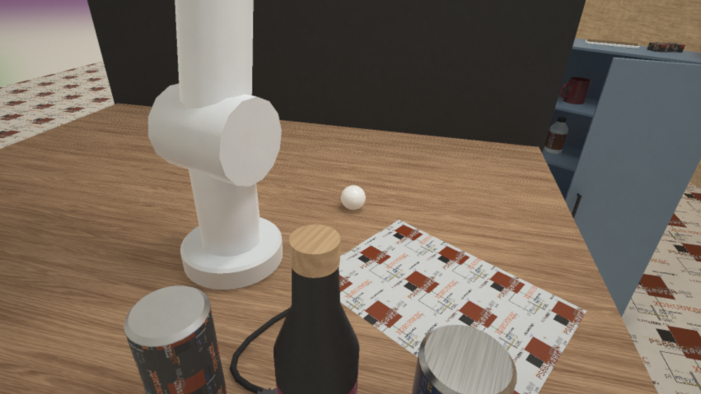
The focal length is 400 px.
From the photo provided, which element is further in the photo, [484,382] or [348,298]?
[348,298]

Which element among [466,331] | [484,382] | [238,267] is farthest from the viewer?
[238,267]

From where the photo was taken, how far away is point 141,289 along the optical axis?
52.1 centimetres

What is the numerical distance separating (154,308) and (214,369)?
0.08 m

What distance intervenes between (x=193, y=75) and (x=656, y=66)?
1.24 m

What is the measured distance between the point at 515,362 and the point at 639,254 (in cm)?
121.1

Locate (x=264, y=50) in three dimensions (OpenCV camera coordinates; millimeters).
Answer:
(-223, -376, 1031)

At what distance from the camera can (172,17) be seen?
3.421 ft

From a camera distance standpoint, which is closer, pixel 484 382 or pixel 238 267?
pixel 484 382

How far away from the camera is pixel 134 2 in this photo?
3.432 ft

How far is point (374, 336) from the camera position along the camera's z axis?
0.47 m

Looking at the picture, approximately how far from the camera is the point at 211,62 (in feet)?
1.38

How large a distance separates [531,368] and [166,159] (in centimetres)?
48.1

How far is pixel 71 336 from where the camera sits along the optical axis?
0.45 meters

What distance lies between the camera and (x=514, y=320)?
494 millimetres

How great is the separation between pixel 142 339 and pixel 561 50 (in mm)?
952

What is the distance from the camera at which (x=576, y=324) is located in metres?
0.49

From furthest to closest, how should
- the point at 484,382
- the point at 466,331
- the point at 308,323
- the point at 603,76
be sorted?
the point at 603,76 → the point at 466,331 → the point at 484,382 → the point at 308,323

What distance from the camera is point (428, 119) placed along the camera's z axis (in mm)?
1024

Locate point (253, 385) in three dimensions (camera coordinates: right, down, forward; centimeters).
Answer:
(-9.7, 18.7, 39.9)

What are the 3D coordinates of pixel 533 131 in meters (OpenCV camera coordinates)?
(0.443, -0.160, 0.981)

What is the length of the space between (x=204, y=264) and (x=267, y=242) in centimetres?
8.8

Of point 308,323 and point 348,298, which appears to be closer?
point 308,323
